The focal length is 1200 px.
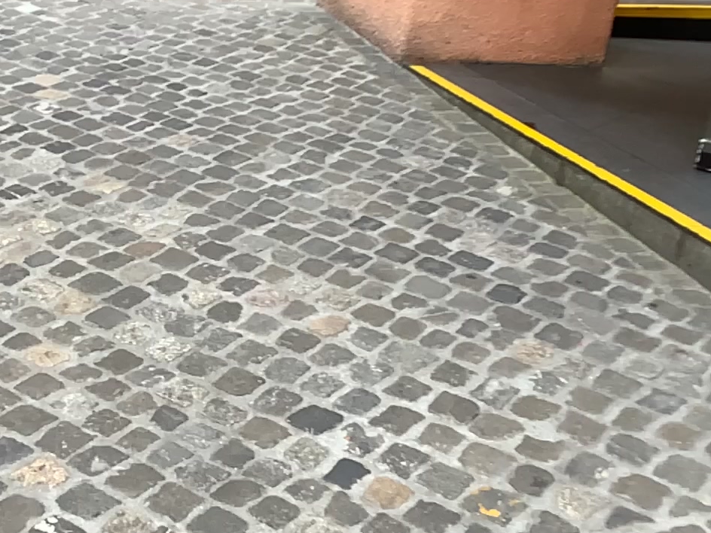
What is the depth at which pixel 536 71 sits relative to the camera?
4.90m

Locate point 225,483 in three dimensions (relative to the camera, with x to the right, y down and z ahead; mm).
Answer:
(-249, 418, 2282)

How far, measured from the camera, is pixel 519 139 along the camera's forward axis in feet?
13.2

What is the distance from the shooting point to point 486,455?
244 cm

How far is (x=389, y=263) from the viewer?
3.19 m

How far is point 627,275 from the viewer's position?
3238mm

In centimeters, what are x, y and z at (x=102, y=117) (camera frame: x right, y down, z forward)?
(-86, -51, 400)

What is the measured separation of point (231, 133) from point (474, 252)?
1066mm

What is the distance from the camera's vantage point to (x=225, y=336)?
2.79 m

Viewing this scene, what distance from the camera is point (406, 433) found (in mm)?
2494

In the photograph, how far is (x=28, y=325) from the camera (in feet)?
9.06

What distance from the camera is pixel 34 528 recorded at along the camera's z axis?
2110 mm

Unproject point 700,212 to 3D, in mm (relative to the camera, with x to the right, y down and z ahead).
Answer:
(930, -144, 3324)
